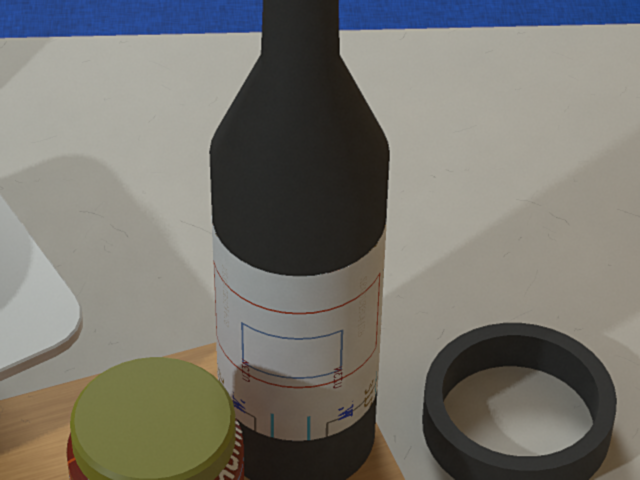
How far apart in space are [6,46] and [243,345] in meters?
0.367

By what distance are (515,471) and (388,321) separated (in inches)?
5.07

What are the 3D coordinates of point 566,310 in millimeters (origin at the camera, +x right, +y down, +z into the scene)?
(128, 37, 995)

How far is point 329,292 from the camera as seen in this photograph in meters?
0.813

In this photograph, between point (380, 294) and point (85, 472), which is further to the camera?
point (380, 294)

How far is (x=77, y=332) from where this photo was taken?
878 millimetres

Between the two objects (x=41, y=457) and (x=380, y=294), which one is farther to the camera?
(x=41, y=457)

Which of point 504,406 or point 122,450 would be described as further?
point 504,406

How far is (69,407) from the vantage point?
3.098ft

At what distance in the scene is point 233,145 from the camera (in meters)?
0.781

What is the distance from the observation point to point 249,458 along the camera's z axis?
2.962 feet

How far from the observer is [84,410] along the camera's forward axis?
786 millimetres

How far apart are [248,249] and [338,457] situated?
14.4cm

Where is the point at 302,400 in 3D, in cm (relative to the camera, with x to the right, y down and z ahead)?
(-0.8, 7.2, 86.0)

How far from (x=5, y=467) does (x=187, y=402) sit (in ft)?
0.543

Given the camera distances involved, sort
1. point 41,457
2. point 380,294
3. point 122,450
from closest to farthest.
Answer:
point 122,450 → point 380,294 → point 41,457

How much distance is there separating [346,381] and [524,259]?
0.636 feet

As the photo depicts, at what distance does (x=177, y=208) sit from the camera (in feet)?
3.426

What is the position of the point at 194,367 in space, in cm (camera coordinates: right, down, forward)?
(-5.3, 5.4, 80.3)

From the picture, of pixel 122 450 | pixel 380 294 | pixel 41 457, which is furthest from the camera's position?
pixel 41 457

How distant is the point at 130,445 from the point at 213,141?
131 mm

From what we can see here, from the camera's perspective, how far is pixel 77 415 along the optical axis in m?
0.784

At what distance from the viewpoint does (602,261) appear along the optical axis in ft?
3.347
